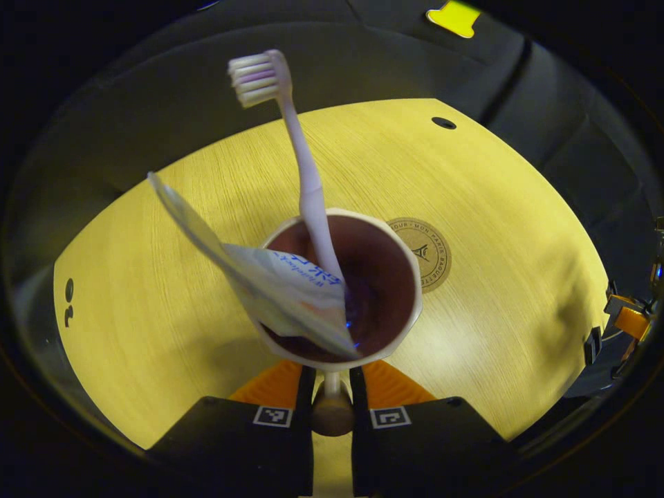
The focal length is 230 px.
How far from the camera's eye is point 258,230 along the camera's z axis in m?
0.233

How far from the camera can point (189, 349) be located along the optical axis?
6.80 inches

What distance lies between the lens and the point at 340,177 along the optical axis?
26.9 centimetres

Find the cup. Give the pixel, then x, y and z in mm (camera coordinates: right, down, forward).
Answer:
[386, 286], at (28, 22, 110)

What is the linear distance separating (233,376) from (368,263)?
181 millimetres

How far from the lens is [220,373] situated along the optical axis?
0.542 feet

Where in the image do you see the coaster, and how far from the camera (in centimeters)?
[421,245], 22.9 centimeters

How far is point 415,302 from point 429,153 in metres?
0.322

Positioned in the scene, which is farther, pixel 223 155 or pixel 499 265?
pixel 223 155

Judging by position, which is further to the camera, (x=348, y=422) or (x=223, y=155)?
(x=223, y=155)

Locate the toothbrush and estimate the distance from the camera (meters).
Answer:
(312, 196), 0.087 meters

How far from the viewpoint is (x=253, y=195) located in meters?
0.254

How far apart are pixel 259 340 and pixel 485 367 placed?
0.245 metres

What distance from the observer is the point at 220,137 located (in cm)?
29.8

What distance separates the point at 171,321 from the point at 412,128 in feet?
1.612

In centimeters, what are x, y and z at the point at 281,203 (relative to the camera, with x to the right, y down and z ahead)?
(-5.9, -6.0, 24.9)

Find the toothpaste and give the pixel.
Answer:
[252,270]

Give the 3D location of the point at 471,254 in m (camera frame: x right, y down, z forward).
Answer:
(0.166, 0.006, 0.226)

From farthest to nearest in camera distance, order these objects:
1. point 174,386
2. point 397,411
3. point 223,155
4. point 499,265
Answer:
point 223,155, point 499,265, point 174,386, point 397,411

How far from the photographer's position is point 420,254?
0.738ft

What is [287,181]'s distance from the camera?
10.41 inches
